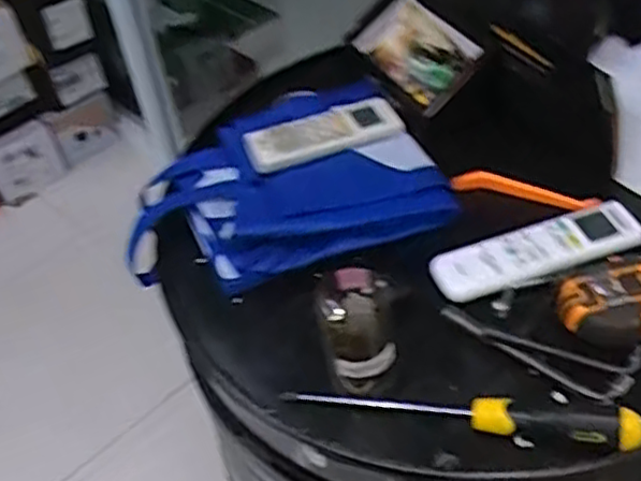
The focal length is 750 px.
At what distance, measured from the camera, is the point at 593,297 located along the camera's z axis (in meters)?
0.563

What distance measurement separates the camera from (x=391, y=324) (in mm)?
577

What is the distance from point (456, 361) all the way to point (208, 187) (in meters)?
0.305

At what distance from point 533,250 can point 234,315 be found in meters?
0.264

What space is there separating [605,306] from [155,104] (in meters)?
1.998

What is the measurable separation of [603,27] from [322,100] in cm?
28.6

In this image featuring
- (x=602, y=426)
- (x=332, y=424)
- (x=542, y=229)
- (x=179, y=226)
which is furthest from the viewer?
(x=179, y=226)

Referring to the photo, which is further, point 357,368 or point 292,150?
point 292,150

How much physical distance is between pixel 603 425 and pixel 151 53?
1938 mm

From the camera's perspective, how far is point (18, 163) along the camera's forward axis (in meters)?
2.252

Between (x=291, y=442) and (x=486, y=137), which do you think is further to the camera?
(x=486, y=137)

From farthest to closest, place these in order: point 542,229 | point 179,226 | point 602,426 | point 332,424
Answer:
point 179,226
point 542,229
point 332,424
point 602,426

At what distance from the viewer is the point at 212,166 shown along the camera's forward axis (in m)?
0.750

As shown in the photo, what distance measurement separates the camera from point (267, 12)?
2559 millimetres

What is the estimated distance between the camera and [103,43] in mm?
2128

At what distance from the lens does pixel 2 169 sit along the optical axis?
2254mm

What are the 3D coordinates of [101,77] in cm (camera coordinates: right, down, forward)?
(-63.7, -47.3, 221.3)

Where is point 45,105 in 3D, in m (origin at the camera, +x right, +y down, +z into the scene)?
(-0.796, -0.390, 2.209)

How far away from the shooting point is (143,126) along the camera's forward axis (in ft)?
7.716

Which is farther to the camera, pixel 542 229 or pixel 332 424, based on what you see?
pixel 542 229

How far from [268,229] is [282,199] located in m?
0.044

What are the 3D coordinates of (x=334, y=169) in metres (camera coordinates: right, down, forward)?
(0.013, -0.068, 0.720)

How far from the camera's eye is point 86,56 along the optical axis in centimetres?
213.7
